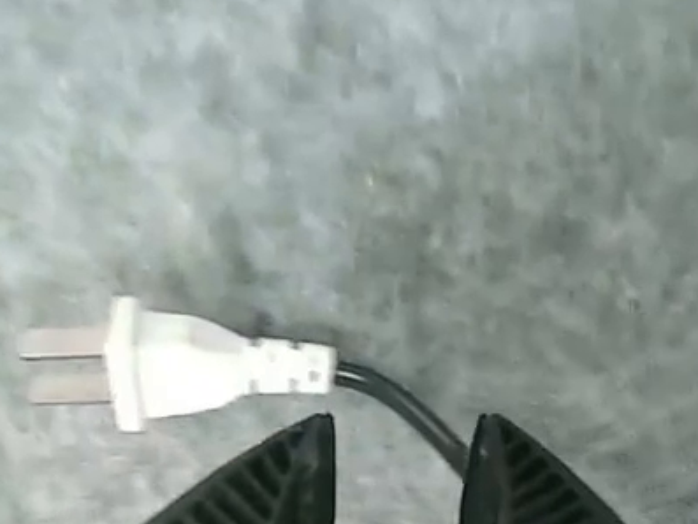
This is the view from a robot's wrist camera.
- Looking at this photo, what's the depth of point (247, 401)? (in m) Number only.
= 0.150
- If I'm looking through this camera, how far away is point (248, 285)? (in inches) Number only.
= 5.9
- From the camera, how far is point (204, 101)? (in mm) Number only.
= 149
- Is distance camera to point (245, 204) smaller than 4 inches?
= no
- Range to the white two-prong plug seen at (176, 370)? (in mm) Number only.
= 142
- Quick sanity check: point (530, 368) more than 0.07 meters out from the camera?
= yes
